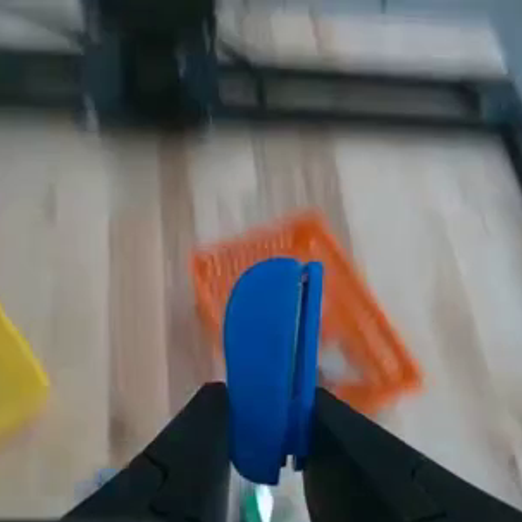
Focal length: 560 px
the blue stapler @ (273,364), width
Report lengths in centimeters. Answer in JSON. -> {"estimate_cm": 1.6}
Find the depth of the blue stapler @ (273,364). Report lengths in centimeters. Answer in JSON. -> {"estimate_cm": 9.4}
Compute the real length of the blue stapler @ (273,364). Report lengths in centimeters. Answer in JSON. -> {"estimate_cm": 3.9}
